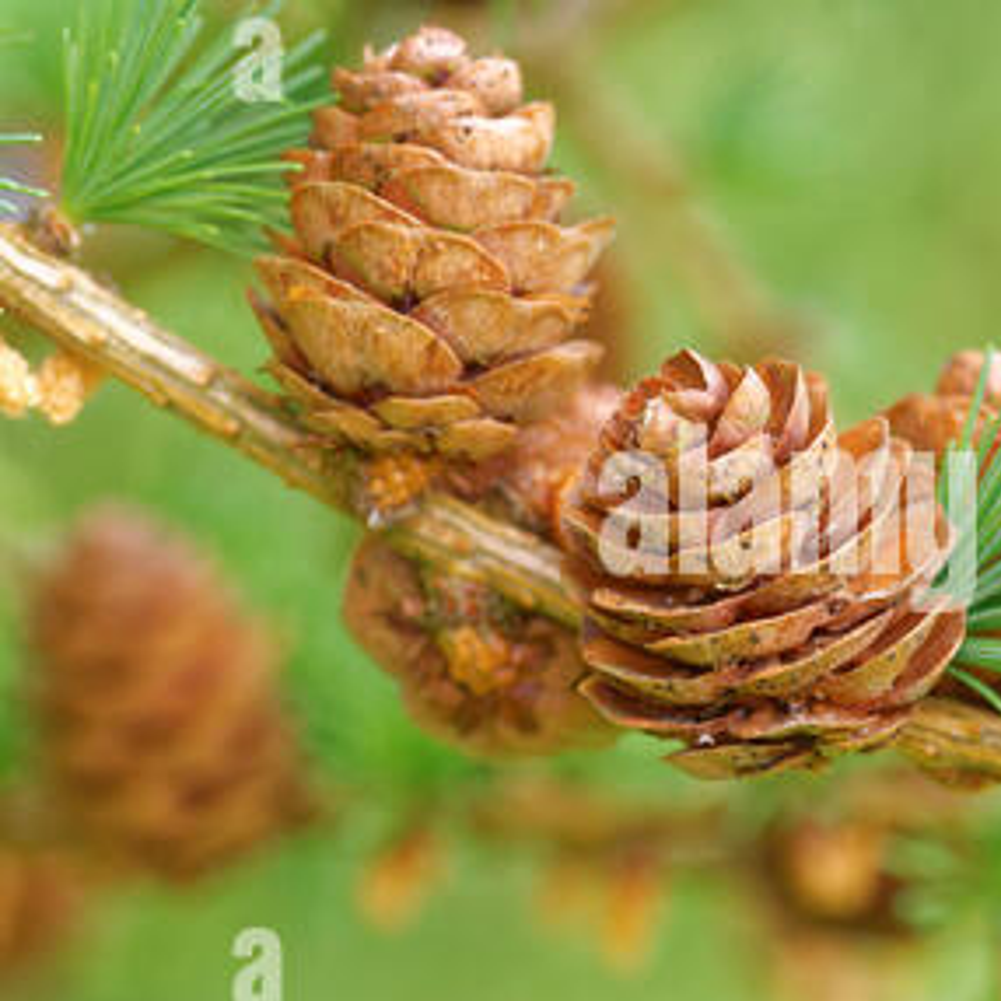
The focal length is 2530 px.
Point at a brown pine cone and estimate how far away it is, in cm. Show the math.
Location: (428, 271)
Endpoints: (414, 495), (439, 29)
Size in the image = √((439 − 414)² + (495 − 29)²) = 467 px
Actual size ≈ 3.0 cm
Distance = focal length × actual size / size in the image = 2530 × 3.0 / 467 = 16.3 cm
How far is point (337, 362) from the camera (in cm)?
16.3
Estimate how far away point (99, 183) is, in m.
0.169
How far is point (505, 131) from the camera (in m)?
0.164
